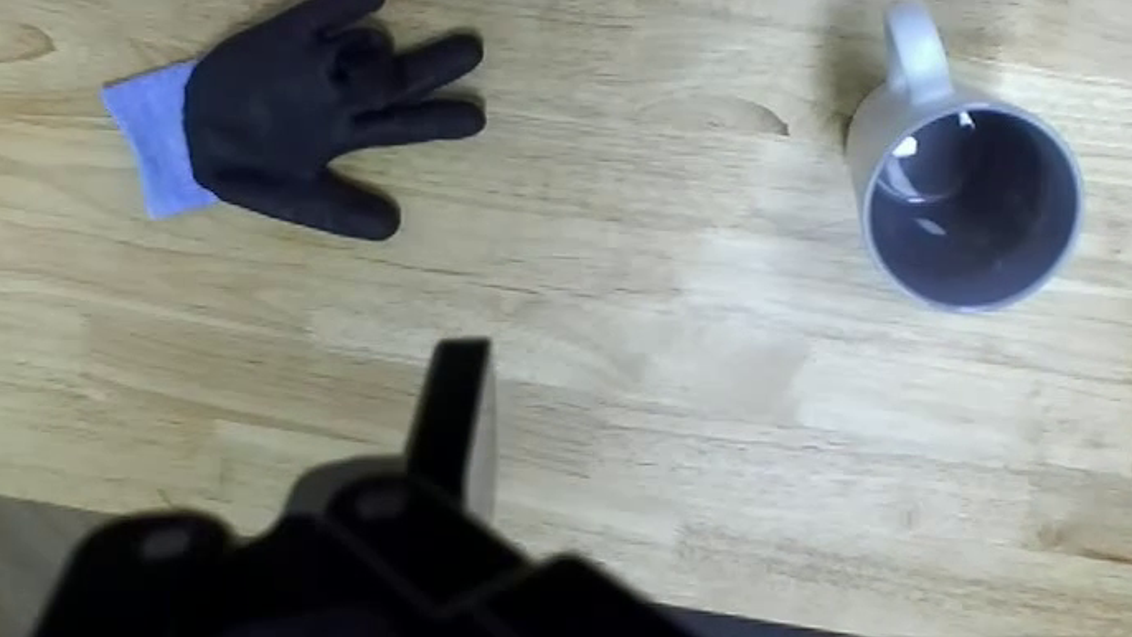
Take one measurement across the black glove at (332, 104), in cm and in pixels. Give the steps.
Physical size ≈ 11.3 cm
Opposite edges: (272, 218), (377, 21)
Size in pixels = √((377 - 272)² + (218 - 21)²) = 223 px
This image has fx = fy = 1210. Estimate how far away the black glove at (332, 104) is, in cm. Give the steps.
Depth = focal length × physical size / size in pixels = 1210 × 11.3 / 223 = 61.3 cm
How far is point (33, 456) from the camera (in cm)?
68.9
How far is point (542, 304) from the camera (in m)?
0.633
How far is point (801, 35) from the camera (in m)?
0.580
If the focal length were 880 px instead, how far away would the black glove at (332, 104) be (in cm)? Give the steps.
Depth = focal length × physical size / size in pixels = 880 × 11.3 / 223 = 44.6 cm
